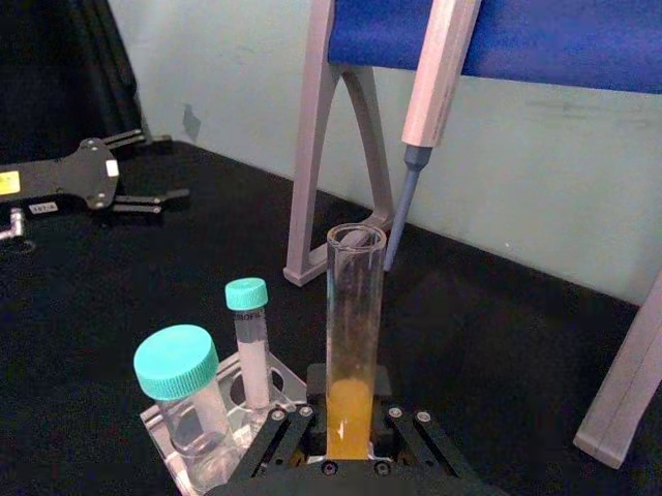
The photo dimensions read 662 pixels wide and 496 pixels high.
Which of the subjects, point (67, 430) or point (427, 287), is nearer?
point (67, 430)

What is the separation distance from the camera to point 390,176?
0.494 meters

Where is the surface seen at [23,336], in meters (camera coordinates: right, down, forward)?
(-0.275, 0.079, 0.363)

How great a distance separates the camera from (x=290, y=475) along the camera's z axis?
9.8 centimetres

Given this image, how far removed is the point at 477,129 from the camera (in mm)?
398

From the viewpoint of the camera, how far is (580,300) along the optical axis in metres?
0.368

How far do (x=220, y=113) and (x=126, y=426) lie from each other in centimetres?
55.5

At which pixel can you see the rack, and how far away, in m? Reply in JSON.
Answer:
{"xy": [170, 447], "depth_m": 0.210}

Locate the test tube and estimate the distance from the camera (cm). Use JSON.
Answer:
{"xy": [355, 309], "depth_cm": 11.8}

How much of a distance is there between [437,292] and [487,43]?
0.726 ft

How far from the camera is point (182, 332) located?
0.187m

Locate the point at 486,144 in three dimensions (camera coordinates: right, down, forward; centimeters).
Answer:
(15.5, -10.2, 39.7)

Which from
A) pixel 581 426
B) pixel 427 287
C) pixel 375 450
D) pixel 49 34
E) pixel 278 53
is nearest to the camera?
pixel 375 450

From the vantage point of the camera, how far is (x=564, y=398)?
0.285 meters

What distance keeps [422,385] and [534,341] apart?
0.347 ft

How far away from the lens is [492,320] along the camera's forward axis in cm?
35.4

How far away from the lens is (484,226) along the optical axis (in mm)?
437

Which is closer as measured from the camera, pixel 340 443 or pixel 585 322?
pixel 340 443

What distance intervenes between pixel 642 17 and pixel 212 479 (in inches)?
12.13
